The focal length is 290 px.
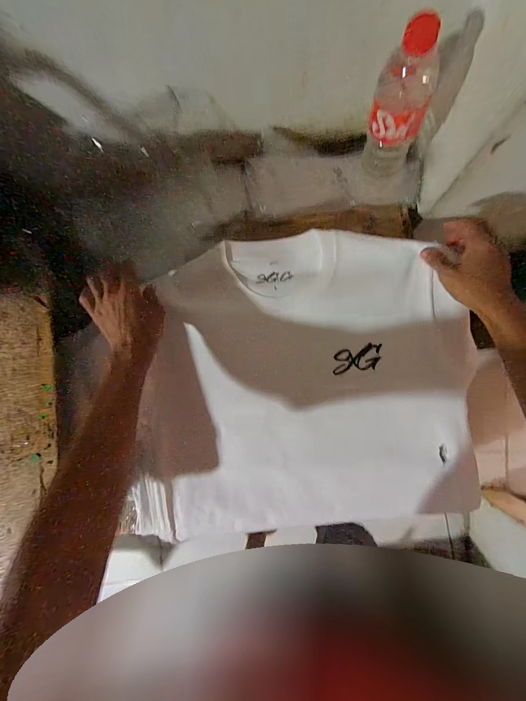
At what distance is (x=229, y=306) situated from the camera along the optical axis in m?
0.450

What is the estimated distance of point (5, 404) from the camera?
0.356m

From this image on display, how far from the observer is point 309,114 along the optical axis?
451 millimetres

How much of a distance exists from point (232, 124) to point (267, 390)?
41.9 cm

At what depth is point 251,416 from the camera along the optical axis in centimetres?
44.9

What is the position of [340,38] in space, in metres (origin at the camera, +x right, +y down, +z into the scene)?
(0.107, -0.427, 0.393)

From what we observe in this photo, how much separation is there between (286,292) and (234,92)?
11.91 inches

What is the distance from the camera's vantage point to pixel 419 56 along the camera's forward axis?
0.953 ft

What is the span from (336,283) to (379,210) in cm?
15.8

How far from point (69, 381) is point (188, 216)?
321 millimetres

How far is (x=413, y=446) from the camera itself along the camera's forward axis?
1.424 ft

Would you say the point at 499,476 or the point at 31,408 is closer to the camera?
the point at 31,408

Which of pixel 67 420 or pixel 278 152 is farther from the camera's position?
pixel 278 152

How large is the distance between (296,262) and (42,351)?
1.199ft

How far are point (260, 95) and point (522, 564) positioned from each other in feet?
4.492

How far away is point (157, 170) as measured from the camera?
1.521ft

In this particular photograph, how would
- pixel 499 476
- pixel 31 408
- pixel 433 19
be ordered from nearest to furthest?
pixel 433 19 → pixel 31 408 → pixel 499 476

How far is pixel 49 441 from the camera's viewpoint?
346mm

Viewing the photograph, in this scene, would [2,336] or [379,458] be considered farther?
[379,458]

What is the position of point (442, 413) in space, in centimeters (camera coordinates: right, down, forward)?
(26.2, 9.1, 41.9)

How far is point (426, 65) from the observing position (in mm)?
295

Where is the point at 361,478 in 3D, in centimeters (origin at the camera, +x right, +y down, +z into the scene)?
(15.2, 19.7, 44.5)

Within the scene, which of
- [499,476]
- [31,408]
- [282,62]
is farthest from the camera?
[499,476]
